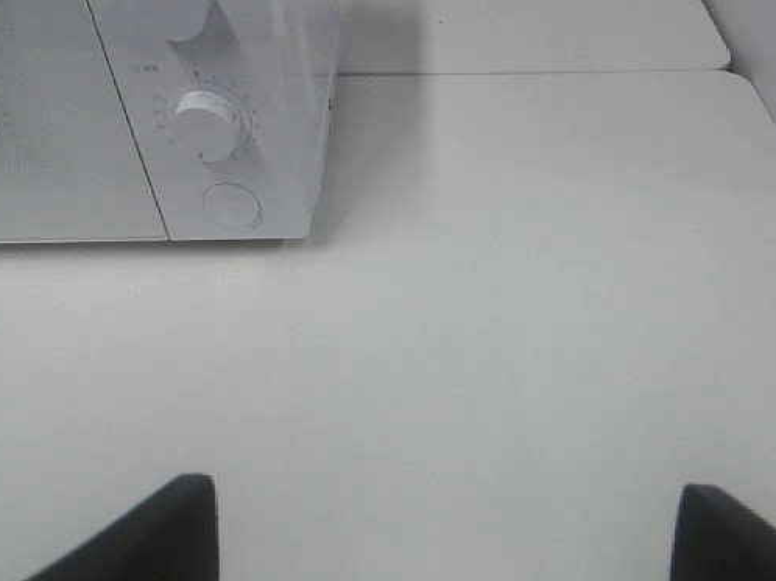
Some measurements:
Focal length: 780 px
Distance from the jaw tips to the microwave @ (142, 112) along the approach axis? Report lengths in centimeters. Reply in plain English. The remaining forward travel before the fingers are even with the microwave @ (142, 112) is 36.2 cm.
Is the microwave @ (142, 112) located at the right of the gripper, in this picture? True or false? false
